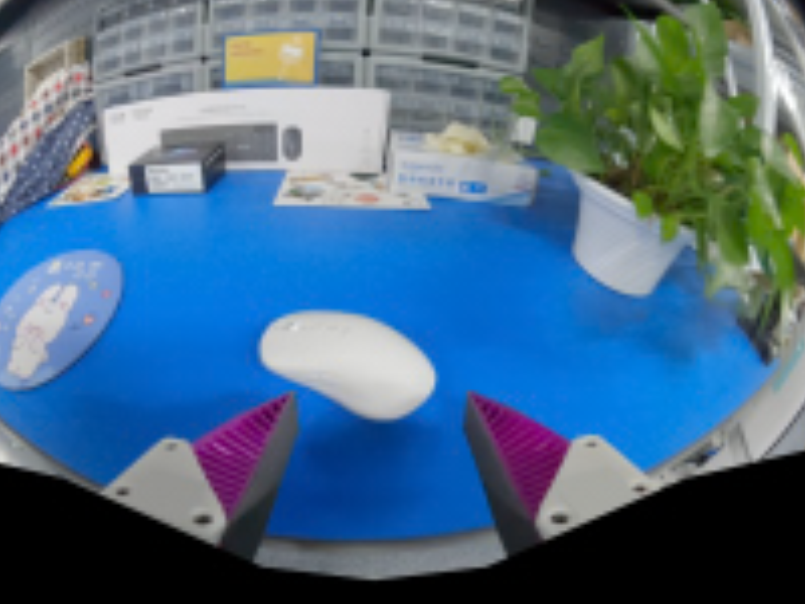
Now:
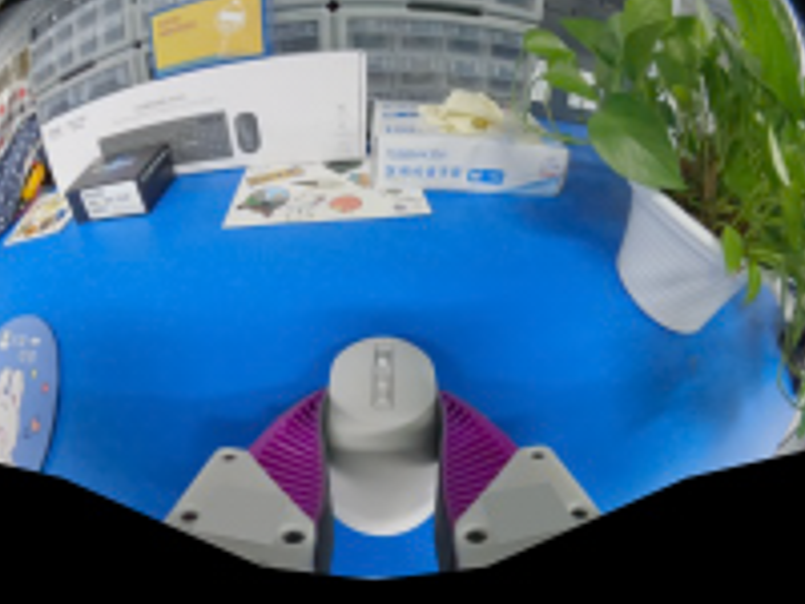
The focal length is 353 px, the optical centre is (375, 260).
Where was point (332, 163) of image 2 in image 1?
[355, 174]
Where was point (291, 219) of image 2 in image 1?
[326, 204]
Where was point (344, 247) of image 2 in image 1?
[367, 222]
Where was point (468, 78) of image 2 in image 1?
[465, 118]
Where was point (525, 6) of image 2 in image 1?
[511, 60]
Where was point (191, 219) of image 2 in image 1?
[244, 198]
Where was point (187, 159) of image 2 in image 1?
[238, 158]
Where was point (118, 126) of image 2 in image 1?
[181, 123]
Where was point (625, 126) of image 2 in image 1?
[561, 134]
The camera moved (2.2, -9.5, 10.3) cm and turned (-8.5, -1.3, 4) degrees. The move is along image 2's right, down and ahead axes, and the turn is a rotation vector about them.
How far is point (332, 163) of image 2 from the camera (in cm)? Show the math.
Same point in image 1: (355, 174)
Lens distortion: small
Corrected for the turn = (355, 174) rotated by (8.5, 1.3, -4) degrees = (354, 118)
Shift in y = 118 - 163 = -45 px
Pixels from centre = 118 - 260 = -142 px
Depth = (focal length · move down - pixels from centre · move ahead) / shift = (353 · (-9.5) - (-142) · 10.3) / (-45) = (-3353.5 - (-1462.6)) / (-45) = -1890.9 / (-45) = 42.0 cm
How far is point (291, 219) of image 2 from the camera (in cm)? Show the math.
Same point in image 1: (326, 204)
Lens distortion: small
Corrected for the turn = (326, 204) rotated by (8.5, 1.3, -4) degrees = (327, 152)
Shift in y = 152 - 219 = -67 px
Pixels from centre = 152 - 260 = -108 px
Depth = (focal length · move down - pixels from centre · move ahead) / shift = (353 · (-9.5) - (-108) · 10.3) / (-67) = (-3353.5 - (-1112.4)) / (-67) = -2241.1 / (-67) = 33.4 cm
